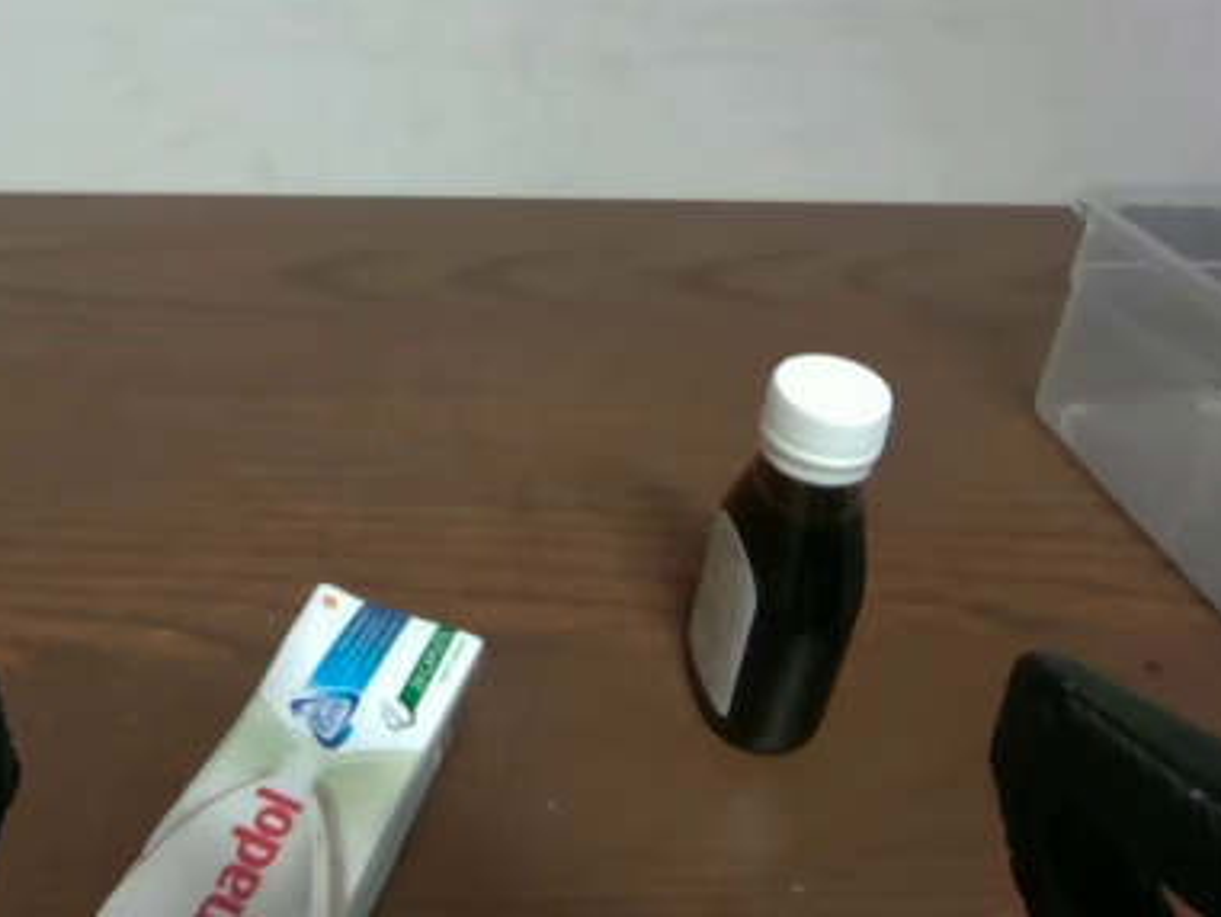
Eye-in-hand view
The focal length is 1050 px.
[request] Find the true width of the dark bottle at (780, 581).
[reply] 4.1 cm or so.
